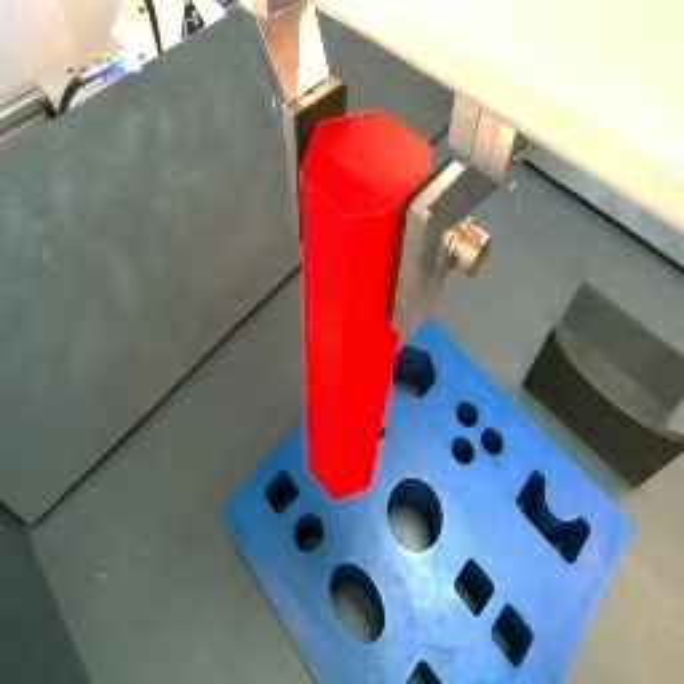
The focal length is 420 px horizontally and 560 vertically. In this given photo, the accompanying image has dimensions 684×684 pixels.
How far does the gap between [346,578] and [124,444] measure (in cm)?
23.5

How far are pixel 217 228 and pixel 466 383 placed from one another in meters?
0.273

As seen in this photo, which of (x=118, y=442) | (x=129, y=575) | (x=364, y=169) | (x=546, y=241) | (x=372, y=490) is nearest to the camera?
(x=364, y=169)

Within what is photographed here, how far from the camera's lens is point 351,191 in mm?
124

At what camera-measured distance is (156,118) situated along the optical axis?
407mm

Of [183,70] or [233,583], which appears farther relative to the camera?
[183,70]

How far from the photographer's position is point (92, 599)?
0.346 m

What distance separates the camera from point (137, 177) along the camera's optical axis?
1.309ft

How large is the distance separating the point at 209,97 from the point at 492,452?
15.04 inches

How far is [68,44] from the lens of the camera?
67.3cm

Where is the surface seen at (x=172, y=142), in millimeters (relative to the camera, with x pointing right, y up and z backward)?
(-161, 151, -414)

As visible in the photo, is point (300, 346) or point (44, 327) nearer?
point (44, 327)

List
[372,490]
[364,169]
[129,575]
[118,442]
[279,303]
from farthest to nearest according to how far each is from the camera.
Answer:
[279,303], [118,442], [129,575], [372,490], [364,169]

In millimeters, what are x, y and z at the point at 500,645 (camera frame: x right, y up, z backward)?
(129, -174, -320)

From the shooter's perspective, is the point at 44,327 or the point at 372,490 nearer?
the point at 372,490

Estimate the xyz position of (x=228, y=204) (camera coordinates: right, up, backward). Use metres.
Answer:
(-0.111, 0.111, -0.440)

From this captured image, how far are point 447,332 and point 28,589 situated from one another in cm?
41.5

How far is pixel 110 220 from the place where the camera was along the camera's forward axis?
38.9 cm

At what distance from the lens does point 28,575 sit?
0.333 meters

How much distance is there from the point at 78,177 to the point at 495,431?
0.406 metres

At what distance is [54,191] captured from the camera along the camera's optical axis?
367 mm

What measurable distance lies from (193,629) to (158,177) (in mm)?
310

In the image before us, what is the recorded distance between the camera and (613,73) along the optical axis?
0.063 meters
